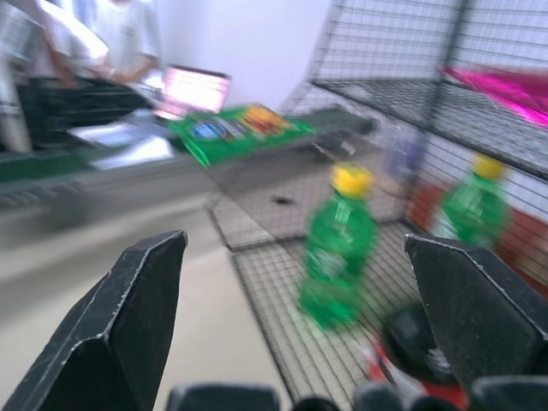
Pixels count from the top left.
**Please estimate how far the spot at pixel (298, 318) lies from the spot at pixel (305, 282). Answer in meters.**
Roughly 0.045 m.

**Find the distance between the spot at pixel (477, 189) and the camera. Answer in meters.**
Depth: 0.311 m.

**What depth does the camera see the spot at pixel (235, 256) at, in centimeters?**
The spot at pixel (235, 256) sits about 42.5 cm away.

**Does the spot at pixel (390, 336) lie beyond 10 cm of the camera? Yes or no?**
yes

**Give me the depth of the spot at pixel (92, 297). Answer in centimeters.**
About 6.7 cm from the camera.

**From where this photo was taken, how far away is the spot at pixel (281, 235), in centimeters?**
It's about 46.3 cm away.

